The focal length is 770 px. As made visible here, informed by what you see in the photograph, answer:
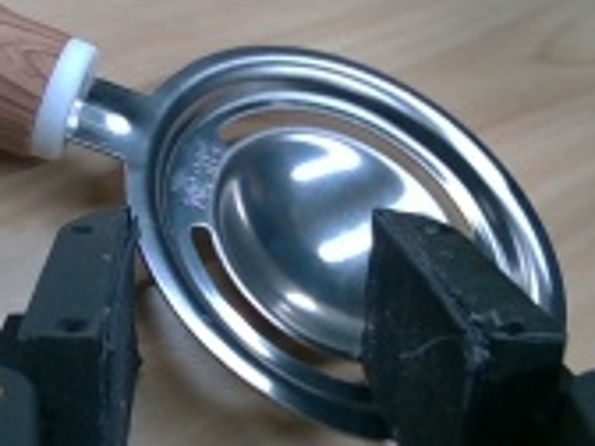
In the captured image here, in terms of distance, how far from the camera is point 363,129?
126mm

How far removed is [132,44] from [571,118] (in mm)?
104

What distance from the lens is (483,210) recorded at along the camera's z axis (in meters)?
0.127

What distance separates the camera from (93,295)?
2.88 inches

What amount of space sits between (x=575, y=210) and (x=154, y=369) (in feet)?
0.337

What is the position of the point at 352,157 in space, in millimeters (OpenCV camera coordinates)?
(8, -10, 122)

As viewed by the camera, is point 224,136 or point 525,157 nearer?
point 224,136

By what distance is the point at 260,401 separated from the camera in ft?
0.365

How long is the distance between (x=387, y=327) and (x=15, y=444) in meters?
0.048

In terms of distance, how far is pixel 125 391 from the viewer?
81mm

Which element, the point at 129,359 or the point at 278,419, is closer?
the point at 129,359

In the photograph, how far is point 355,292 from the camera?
10.8 centimetres

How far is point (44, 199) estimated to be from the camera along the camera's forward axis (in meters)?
0.115

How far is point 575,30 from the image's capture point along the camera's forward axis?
210 mm

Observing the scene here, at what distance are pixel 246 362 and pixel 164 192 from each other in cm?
2.5

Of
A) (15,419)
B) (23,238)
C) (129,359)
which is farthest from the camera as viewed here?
(23,238)

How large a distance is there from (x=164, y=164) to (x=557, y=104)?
117 mm

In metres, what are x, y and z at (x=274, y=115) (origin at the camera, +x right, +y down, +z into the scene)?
(-0.004, -0.016, 0.119)

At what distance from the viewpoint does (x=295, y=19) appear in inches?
6.49

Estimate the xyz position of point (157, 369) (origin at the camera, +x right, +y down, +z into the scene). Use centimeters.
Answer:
(-2.0, 2.1, 10.7)

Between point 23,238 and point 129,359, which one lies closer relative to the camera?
point 129,359

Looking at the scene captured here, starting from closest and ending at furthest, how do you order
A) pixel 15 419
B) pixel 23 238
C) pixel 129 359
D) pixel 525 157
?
pixel 15 419 → pixel 129 359 → pixel 23 238 → pixel 525 157

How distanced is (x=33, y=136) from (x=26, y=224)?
1.5 centimetres
